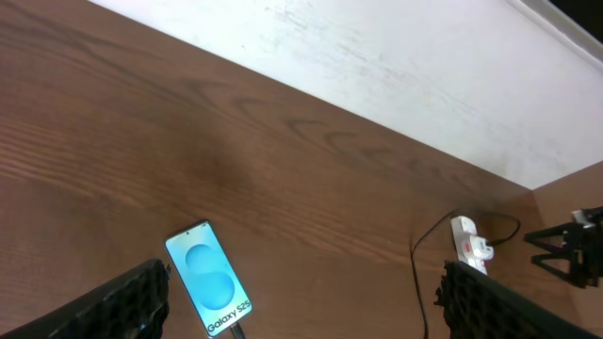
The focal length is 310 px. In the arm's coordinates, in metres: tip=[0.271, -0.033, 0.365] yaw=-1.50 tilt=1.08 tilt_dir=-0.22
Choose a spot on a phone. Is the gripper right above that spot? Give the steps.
Phone: at (212, 285)
Going straight down, the gripper lands at: (160, 335)
Error right in the picture ≈ 0.052 m
Error up in the picture ≈ 0.064 m
Picture right, in the arm's axes = (cos(yaw), sin(yaw)) = (cos(-1.50), sin(-1.50)) = (0.071, -0.997)
Picture up, in the arm's axes = (-sin(yaw), cos(yaw)) = (0.997, 0.071)
Move = error right * picture right + error up * picture up = 0.052 * (0.071, -0.997) + 0.064 * (0.997, 0.071) = (0.068, -0.047) m
Target = tip + move = (0.271, -0.033) + (0.068, -0.047) = (0.339, -0.080) m
Distance to move = sqrt(0.068^2 + (-0.047)^2) = 0.083 m
Lined up (within 0.02 m)? 0.083 >= 0.02, so no
